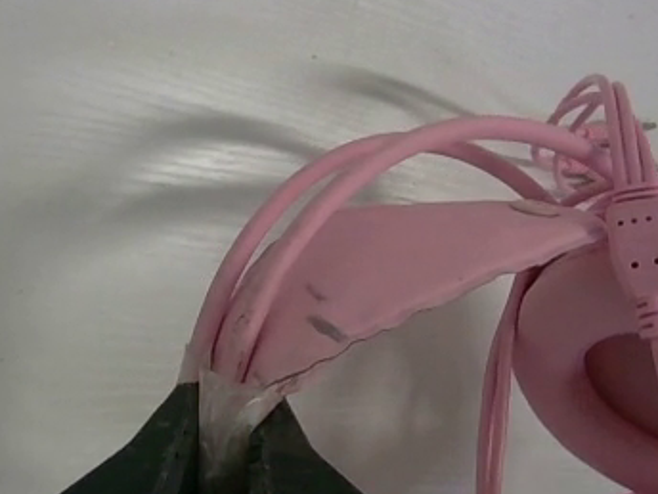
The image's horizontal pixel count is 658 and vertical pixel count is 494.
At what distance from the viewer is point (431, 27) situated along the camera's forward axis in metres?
0.275

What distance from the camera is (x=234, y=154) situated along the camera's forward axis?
243mm

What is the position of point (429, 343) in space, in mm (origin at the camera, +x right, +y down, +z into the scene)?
(38, 37, 289)

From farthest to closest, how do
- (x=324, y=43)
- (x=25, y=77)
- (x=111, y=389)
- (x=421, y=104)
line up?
(x=421, y=104) > (x=324, y=43) > (x=111, y=389) > (x=25, y=77)

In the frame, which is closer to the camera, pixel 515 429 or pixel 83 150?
pixel 83 150

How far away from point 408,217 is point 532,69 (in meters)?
0.171

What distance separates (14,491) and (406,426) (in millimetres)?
146

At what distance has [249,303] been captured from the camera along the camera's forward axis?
136 millimetres

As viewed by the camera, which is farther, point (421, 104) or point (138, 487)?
point (421, 104)

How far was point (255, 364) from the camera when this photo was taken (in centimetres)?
12.8

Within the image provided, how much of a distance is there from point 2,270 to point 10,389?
0.119 ft

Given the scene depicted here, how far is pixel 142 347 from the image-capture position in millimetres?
234

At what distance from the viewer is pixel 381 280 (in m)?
0.140

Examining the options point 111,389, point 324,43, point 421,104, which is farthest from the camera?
point 421,104

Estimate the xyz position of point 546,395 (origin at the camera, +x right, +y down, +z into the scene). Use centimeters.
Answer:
(6.2, 4.2, 21.6)

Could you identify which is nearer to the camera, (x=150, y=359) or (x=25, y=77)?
(x=25, y=77)

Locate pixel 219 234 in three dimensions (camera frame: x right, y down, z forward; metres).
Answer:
(-0.036, -0.004, 0.243)

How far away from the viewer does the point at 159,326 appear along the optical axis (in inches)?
9.29

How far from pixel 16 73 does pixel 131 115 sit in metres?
0.034

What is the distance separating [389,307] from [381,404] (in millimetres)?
154

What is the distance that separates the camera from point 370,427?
281 mm

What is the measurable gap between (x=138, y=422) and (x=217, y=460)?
0.424 ft

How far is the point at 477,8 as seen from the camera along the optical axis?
0.283 meters
